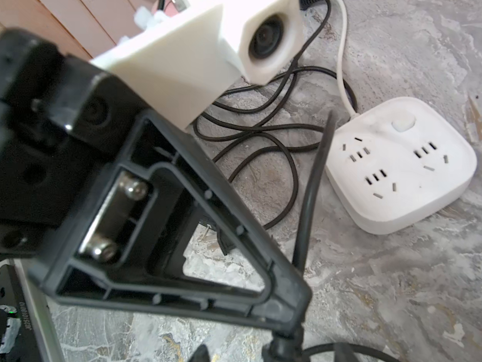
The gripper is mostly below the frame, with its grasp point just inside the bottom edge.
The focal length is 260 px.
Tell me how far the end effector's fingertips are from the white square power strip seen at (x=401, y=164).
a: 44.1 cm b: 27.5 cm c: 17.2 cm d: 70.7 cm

c: 17.2 cm

